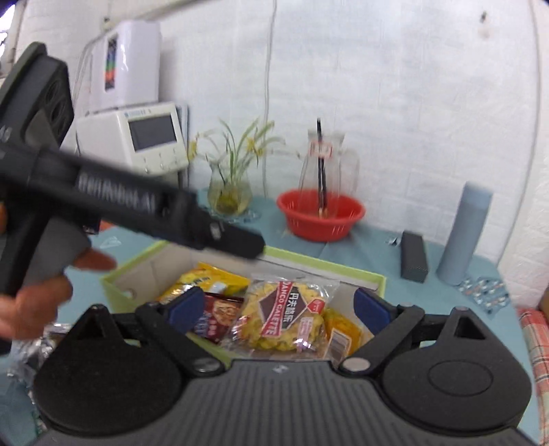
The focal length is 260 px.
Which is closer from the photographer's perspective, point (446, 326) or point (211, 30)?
point (446, 326)

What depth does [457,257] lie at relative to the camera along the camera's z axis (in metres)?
0.376

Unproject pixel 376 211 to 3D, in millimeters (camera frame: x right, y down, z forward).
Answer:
(223, -42, 584)

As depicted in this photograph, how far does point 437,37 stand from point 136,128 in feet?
2.589

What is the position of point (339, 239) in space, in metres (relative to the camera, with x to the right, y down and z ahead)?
(0.116, 0.021, 0.525)

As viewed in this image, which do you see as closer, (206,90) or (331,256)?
(331,256)

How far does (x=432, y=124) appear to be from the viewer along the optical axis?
0.447m

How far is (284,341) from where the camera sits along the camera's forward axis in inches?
8.13

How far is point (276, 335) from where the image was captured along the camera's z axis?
8.33 inches

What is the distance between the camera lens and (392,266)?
447mm

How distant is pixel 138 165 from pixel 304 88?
48.3 centimetres

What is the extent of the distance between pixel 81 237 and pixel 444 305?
0.461 metres

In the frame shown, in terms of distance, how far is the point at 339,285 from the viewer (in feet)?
0.966

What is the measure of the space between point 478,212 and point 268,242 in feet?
1.295

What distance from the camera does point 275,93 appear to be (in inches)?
22.92

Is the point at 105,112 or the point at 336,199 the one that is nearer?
the point at 336,199

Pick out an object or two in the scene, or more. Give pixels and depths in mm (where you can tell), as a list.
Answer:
- yellow bag (209,279): 319 mm
- dark red packet (219,317)
- clear galette pack (287,312)
- grey cylinder (465,233): 359 mm

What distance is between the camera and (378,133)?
513mm
